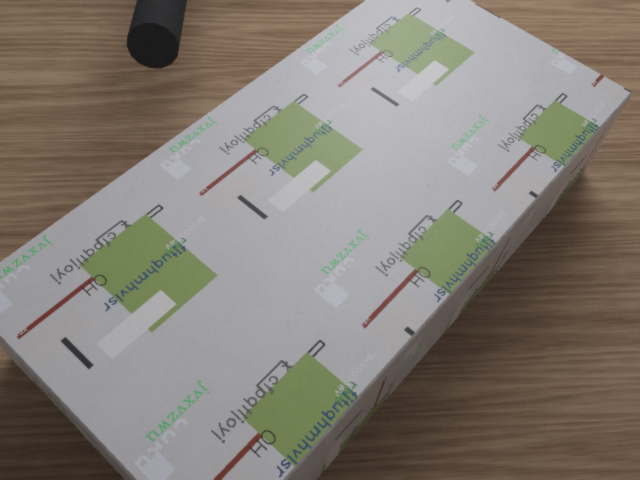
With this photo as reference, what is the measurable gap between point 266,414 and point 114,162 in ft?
0.575

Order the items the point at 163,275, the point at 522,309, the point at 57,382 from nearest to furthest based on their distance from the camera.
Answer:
1. the point at 57,382
2. the point at 163,275
3. the point at 522,309

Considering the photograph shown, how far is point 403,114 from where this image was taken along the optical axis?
28.5 cm

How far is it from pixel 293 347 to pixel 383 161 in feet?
0.289

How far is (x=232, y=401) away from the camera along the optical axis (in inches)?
8.39

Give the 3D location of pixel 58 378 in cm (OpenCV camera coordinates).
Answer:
(-8.3, 4.4, 21.4)

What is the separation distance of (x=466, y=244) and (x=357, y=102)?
8.0cm

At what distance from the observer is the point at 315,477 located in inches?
9.84

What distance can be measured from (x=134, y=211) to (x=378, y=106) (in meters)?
0.111

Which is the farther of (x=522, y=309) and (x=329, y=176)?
(x=522, y=309)

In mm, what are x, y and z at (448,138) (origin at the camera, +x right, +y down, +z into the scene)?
(53, -42, 279)

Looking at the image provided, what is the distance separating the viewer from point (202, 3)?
0.402 meters

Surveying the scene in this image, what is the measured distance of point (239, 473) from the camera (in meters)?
0.201

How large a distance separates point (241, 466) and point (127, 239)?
9.2 cm

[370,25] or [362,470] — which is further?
[370,25]

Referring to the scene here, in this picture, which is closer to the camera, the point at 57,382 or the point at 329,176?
the point at 57,382

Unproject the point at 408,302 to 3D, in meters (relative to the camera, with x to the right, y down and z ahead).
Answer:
(0.031, 0.022, 0.236)

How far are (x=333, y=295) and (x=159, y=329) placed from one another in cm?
6.0

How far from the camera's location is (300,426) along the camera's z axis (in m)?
0.210

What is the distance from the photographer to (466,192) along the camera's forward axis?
0.264 metres

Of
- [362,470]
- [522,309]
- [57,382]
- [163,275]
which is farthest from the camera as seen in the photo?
[522,309]

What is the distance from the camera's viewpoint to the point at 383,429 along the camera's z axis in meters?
0.268

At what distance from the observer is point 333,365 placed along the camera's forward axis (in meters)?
0.222
